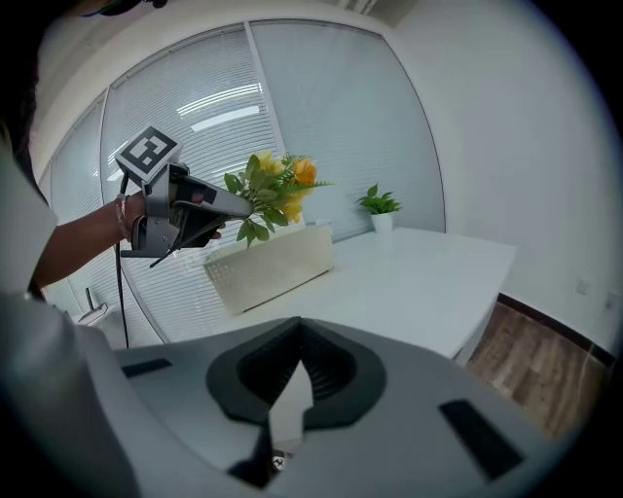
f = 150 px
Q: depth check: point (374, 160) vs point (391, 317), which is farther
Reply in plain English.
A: Point (374, 160), I'd say.
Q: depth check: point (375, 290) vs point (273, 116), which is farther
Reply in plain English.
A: Point (273, 116), I'd say.
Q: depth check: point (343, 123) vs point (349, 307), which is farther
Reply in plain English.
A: Point (343, 123), I'd say.
